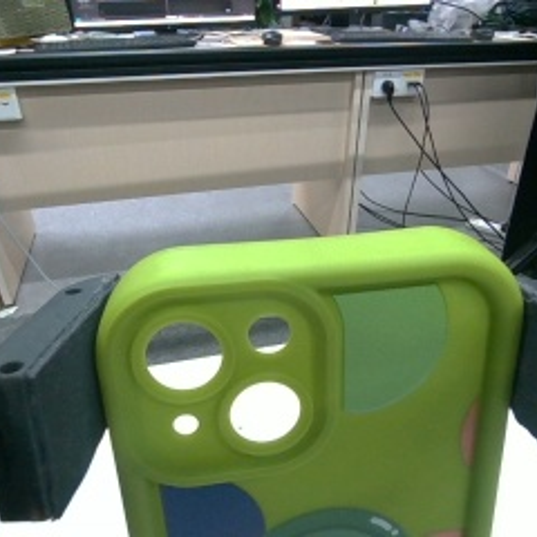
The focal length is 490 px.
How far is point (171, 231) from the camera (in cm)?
207.7
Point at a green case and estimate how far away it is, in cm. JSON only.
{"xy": [325, 435], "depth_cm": 9.2}
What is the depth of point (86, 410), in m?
0.08
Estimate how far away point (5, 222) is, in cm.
159.3
